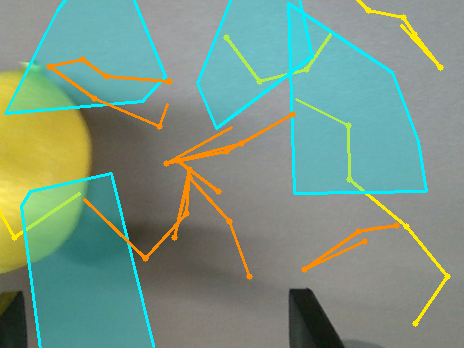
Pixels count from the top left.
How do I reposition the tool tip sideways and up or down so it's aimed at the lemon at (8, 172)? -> The move is 5.6 centimeters left and 4.5 centimeters up.
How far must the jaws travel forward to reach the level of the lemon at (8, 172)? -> The lemon at (8, 172) is 0.8 centimeters ahead.
